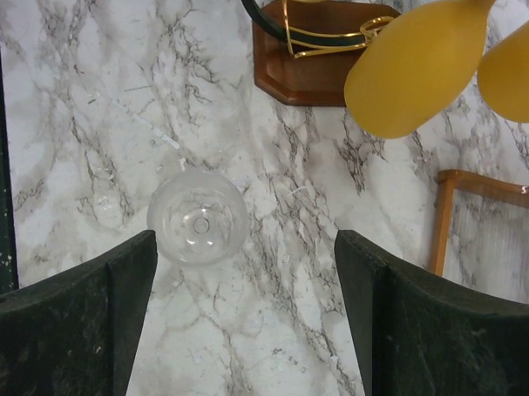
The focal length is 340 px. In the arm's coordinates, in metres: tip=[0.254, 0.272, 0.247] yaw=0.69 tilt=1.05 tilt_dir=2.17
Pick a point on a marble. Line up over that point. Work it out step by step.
Marble: at (130, 87)
Going straight down, the gripper lands at: (217, 244)
Error right in the picture ≈ -0.101 m
Error up in the picture ≈ 0.175 m
Picture right, in the arm's axes = (cos(yaw), sin(yaw)) = (cos(0.69), sin(0.69)) = (0.771, 0.637)
Picture up, in the arm's axes = (-sin(yaw), cos(yaw)) = (-0.637, 0.771)
Move = error right × picture right + error up × picture up = -0.101 × (0.771, 0.637) + 0.175 × (-0.637, 0.771) = (-0.189, 0.071) m
New position = tip + move = (0.254, 0.272) + (-0.189, 0.071) = (0.065, 0.343) m
Distance to move = √((-0.189)² + 0.071²) = 0.202 m
Lined up already (within 0.02 m)? 0.202 ≥ 0.02, so no
